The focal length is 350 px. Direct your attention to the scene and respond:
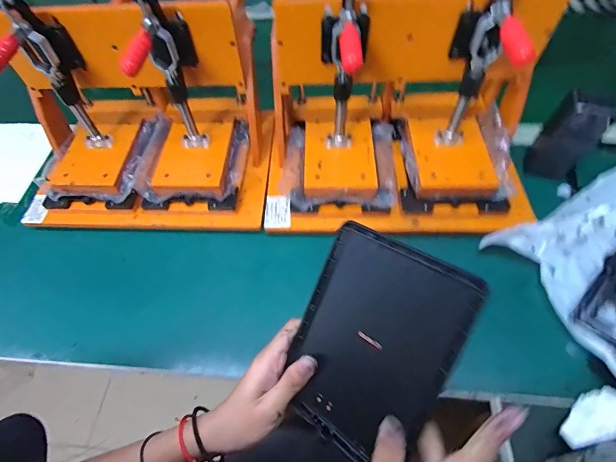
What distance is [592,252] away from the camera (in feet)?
1.567

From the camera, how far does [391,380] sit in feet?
0.870

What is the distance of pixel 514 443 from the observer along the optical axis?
1.240 ft

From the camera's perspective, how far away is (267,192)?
1.801 feet

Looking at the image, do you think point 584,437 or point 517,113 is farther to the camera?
point 517,113

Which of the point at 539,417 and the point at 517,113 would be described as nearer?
the point at 539,417

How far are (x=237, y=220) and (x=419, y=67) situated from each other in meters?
0.326

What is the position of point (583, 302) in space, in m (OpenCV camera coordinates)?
(0.333, 0.085, 0.453)

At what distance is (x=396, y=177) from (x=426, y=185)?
5.4cm

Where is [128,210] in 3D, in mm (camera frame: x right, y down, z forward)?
(-277, -32, 527)

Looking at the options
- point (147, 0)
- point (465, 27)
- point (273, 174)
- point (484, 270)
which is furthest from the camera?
point (273, 174)

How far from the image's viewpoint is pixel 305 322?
31.1 centimetres

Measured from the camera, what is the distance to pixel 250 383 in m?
0.300

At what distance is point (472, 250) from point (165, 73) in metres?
0.480

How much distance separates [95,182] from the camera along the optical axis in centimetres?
51.3

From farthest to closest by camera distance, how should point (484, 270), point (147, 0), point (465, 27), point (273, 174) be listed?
1. point (273, 174)
2. point (484, 270)
3. point (465, 27)
4. point (147, 0)

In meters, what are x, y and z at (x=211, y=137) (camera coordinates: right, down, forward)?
(-0.159, -0.154, 0.566)

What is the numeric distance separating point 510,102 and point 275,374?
0.487 m

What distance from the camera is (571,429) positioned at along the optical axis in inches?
14.60

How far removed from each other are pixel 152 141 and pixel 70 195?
0.148 m

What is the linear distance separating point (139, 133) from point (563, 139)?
64.1 centimetres

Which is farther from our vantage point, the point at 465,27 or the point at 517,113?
the point at 517,113

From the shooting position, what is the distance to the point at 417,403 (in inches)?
9.76
